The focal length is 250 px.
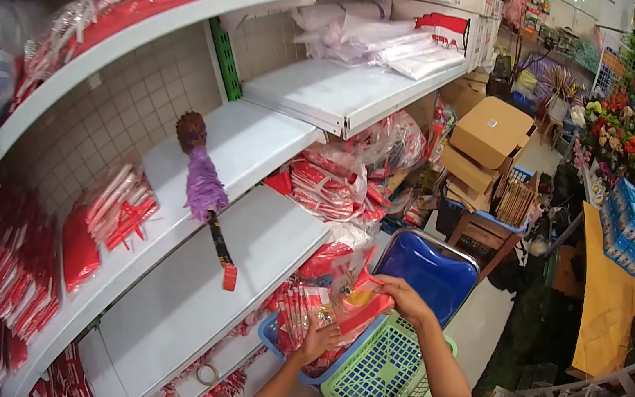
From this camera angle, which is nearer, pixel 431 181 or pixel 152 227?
pixel 152 227

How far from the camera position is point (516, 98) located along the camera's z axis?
7.557 feet

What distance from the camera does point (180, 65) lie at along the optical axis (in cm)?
53.6

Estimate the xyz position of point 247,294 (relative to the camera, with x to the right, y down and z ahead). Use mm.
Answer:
(-195, 266, 649)

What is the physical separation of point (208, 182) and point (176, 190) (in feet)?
0.442

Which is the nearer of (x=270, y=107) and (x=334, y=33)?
(x=270, y=107)

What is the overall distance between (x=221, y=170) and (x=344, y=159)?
0.559m

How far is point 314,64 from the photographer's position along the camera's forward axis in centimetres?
79.3

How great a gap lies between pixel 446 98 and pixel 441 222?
2.438 feet

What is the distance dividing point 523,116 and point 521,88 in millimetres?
2617

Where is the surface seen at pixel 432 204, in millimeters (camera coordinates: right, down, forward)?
(703, 36, 1431)

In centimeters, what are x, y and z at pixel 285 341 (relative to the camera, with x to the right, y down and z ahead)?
(-10.6, 46.7, 72.3)

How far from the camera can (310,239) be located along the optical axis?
2.442 feet

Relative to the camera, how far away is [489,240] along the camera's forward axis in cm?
93.0

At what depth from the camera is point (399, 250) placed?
32.14 inches

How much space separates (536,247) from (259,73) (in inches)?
82.13

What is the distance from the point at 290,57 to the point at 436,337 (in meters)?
0.920

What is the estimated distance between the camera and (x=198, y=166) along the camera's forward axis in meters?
0.394

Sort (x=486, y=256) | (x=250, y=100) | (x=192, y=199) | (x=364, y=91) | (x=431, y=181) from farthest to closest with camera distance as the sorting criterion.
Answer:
(x=431, y=181)
(x=486, y=256)
(x=250, y=100)
(x=364, y=91)
(x=192, y=199)

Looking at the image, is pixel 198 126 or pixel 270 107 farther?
pixel 270 107

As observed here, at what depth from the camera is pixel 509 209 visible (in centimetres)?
78.3

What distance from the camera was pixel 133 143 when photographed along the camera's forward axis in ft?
1.752

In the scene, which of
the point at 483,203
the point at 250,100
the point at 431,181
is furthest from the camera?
the point at 431,181
